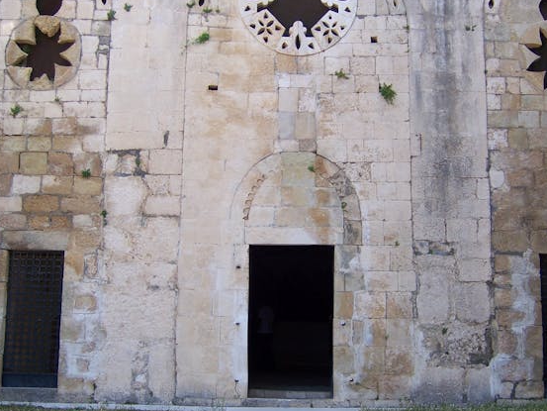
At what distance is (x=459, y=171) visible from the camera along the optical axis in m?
9.27

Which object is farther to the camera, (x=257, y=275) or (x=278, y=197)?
(x=257, y=275)

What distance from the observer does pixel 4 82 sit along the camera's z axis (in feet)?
32.0

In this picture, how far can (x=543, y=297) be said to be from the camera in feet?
30.6

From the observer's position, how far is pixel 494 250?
30.1 feet

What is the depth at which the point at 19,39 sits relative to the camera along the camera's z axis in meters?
9.78

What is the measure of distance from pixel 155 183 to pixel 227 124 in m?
1.22

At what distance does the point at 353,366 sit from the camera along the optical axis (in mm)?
8970

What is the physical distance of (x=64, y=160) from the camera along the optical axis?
31.2 ft

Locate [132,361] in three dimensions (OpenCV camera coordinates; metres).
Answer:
(-1.79, 1.98, 9.08)

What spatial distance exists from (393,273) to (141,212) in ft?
11.0

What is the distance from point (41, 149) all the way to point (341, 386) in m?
5.03

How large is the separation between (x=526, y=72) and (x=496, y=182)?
1.60 metres

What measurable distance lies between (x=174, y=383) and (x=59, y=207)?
9.01 ft

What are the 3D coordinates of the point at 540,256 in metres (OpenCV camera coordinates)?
(3.57, 0.67, 9.36)

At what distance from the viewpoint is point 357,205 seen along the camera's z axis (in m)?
9.24

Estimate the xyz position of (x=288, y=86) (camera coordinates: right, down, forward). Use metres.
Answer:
(0.20, -1.60, 9.50)

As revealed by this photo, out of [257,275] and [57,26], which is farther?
[257,275]

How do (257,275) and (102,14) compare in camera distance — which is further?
(257,275)

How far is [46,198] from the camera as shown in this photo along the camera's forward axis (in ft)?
31.0

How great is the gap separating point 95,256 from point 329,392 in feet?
11.5
